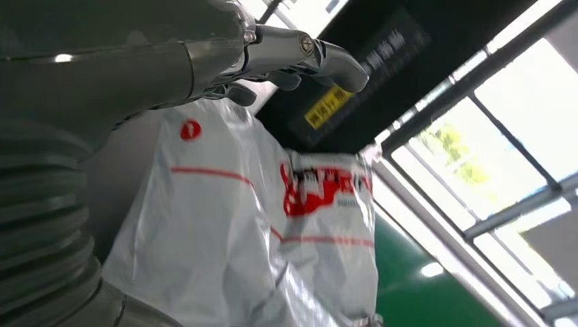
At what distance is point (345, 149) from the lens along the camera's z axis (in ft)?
1.261

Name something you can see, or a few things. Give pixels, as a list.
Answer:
- package [238,225]
